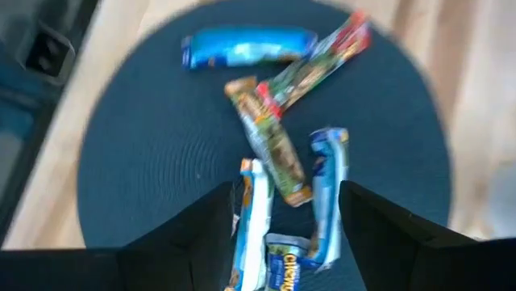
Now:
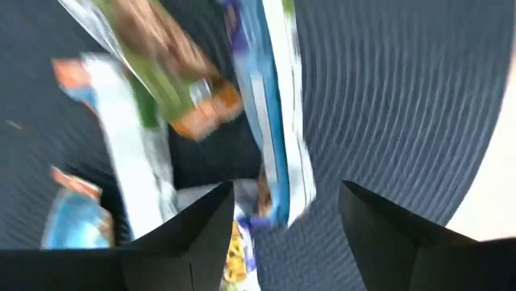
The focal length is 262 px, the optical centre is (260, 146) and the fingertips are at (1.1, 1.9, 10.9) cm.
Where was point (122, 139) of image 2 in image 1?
[259, 199]
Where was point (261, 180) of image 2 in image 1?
[313, 238]
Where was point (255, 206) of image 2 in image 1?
[307, 252]
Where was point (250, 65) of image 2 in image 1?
[323, 182]
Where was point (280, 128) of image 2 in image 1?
[333, 213]
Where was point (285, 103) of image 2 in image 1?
[335, 203]
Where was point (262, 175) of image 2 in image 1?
[314, 235]
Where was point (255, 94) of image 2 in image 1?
[321, 195]
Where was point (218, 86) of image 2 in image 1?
[303, 186]
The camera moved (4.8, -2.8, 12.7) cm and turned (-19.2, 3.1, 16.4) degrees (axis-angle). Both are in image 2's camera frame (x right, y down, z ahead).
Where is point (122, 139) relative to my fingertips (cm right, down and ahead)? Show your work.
Match in image 1: (259, 199)
Lens distortion: small
Without the rotation = (259, 199) rotated by (19.2, -3.1, -16.4) degrees = (247, 112)
Shift in x = 247 − 122 = 125 px
Pixels from centre = 247 − 260 = -13 px
Depth = (focal length × move right − pixels from centre × move ahead) / shift = (262 × 4.8 − (-13) × 12.7) / 125 = (1257.6 − (-165.1)) / 125 = 1422.7 / 125 = 11.4 cm
Right of the camera = (x − centre x) × depth / focal length = (122 − 260) × 11.4 / 262 = -6.0 cm
Down from the camera = (y − centre y) × depth / focal length = (139 − 146) × 11.4 / 262 = -0.3 cm
From the fingertips = (right, down, depth) − fingertips = (-6.0, -0.3, 11.4) − (1.1, 1.9, 10.9) = (-7.1, -2.2, 0.5) cm
Between the fingers? no
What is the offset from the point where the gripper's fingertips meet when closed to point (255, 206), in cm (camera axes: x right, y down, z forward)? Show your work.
Match in image 1: (307, 252)
Lens distortion: small
Without the rotation = (307, 252) rotated by (19.2, -3.1, -16.4) degrees = (304, 146)
Shift in y = 146 − 206 = -60 px
Pixels from centre = 146 − 146 = 0 px
Depth = (focal length × move down − pixels from centre × move ahead) / shift = (262 × (-2.8) − 0 × 12.7) / (-60) = (-733.6 − 0) / (-60) = -733.6 / (-60) = 12.2 cm
Right of the camera = (x − centre x) × depth / focal length = (255 − 260) × 12.2 / 262 = -0.2 cm
Down from the camera = (y − centre y) × depth / focal length = (206 − 146) × 12.2 / 262 = 2.8 cm
From the fingertips = (right, down, depth) − fingertips = (-0.2, 2.8, 12.2) − (1.1, 1.9, 10.9) = (-1.3, 0.9, 1.3) cm
Between the fingers? maybe
